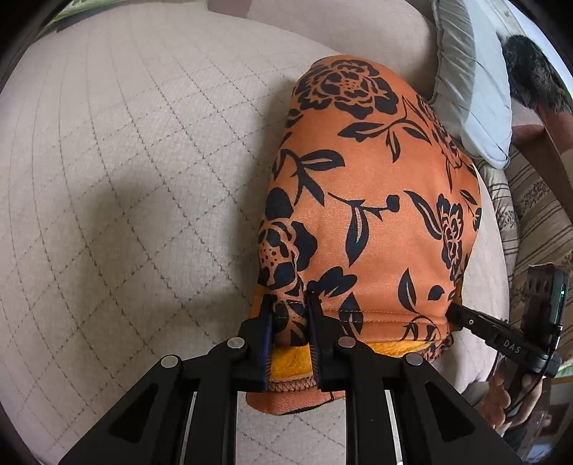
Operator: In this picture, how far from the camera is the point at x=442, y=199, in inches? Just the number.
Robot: 6.4
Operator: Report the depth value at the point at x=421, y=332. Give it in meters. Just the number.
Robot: 0.131
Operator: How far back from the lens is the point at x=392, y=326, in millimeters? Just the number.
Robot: 126
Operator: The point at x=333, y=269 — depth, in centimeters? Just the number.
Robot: 12.1
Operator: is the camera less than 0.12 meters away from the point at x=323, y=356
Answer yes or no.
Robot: Yes
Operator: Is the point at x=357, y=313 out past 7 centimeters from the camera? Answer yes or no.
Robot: Yes
